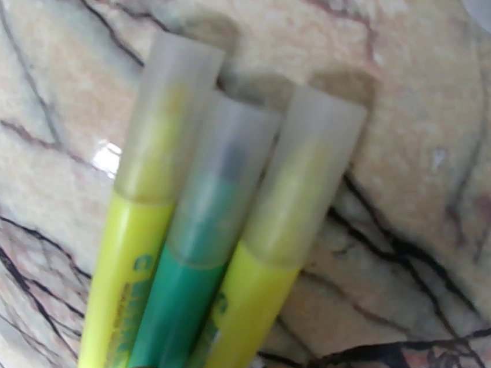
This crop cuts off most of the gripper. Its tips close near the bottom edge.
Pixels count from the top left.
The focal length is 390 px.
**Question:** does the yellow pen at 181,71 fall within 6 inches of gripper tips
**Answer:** yes

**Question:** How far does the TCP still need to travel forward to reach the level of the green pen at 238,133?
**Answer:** 1.3 centimeters

